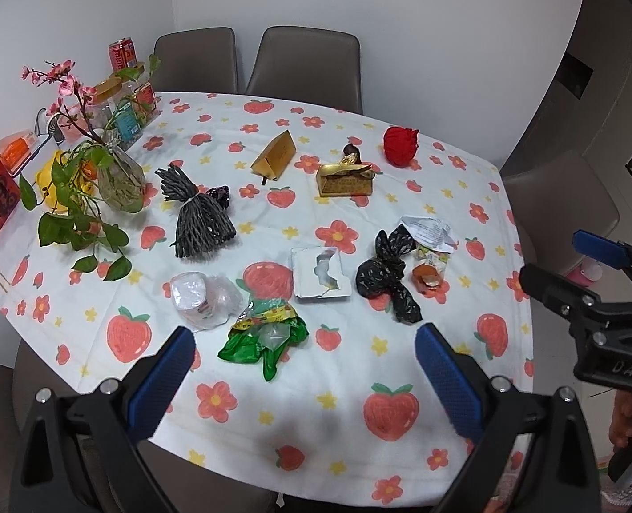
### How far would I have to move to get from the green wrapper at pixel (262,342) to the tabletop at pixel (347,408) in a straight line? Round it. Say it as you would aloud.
Fourteen centimetres

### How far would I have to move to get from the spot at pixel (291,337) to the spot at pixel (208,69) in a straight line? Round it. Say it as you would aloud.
One hundred thirteen centimetres

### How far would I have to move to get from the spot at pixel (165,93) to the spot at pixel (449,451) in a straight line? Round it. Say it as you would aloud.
One hundred thirteen centimetres

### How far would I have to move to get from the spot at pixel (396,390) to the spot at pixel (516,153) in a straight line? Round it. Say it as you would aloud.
One hundred thirty-five centimetres

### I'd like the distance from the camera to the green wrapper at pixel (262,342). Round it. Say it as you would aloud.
Thirty centimetres

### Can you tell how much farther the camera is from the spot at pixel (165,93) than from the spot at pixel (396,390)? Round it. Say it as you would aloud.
Thirty-five centimetres

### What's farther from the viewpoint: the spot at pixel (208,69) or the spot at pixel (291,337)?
The spot at pixel (208,69)

